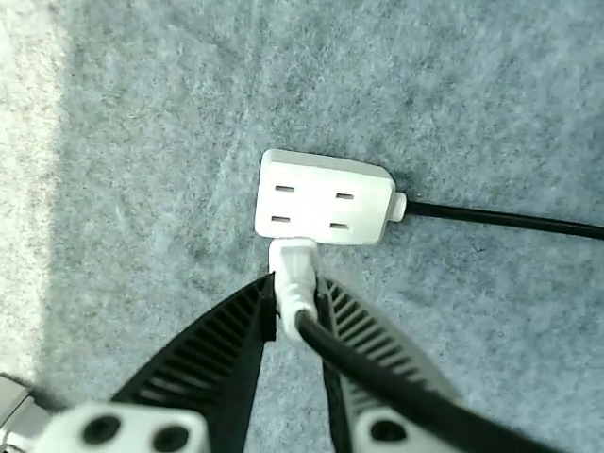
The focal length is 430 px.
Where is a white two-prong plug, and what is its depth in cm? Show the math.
Position in the image: (293, 269)
Edges: (275, 290), (314, 290)
Apparent size = 314 - 275 = 39 px
True size ~ 1.2 cm
Distance from the camera = focal length * true size / apparent size = 430 * 1.2 / 39 = 13.2 cm
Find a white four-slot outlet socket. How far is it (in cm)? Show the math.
Position in the image: (326, 198)
Edges: (257, 191), (404, 207)
Apparent size = sqrt((404 - 257)**2 + (207 - 191)**2) = 148 px
True size ~ 5.8 cm
Distance from the camera = focal length * true size / apparent size = 430 * 5.8 / 148 = 16.9 cm
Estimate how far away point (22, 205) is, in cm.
18.0
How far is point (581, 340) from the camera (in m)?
0.201
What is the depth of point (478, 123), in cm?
16.1
